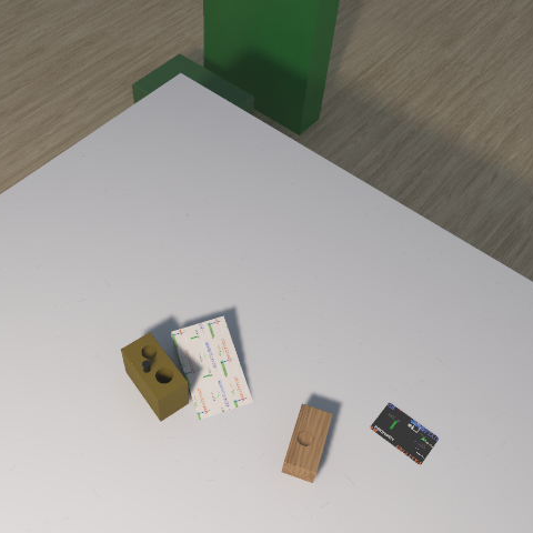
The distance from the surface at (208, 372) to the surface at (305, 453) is 19.0 cm.
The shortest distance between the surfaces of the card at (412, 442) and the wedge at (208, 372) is 17.5 cm.
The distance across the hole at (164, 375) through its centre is 2.5 cm.
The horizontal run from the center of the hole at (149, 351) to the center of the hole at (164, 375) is 4.5 cm.
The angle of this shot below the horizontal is 54 deg.
